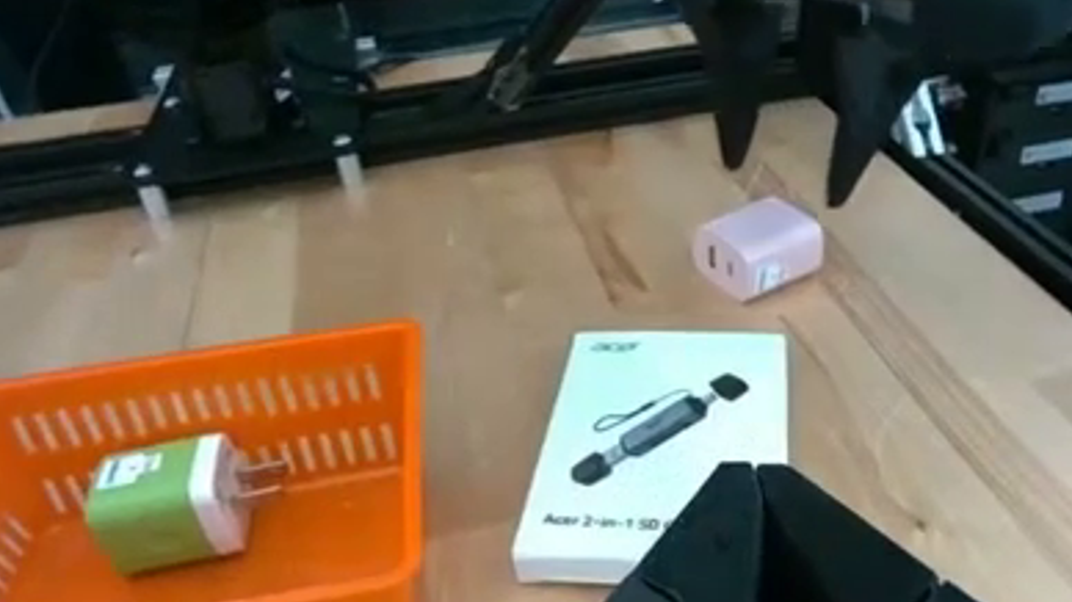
Q1. Robot gripper fingers open to 0.095 meters: is the pink block located at 761,244 too wide to fit between them? Reply YES or NO.
A1. NO

Q2. Move the pink block located at 761,244, not the camera: which way, horizontally, gets it centred in the image?
A2. left

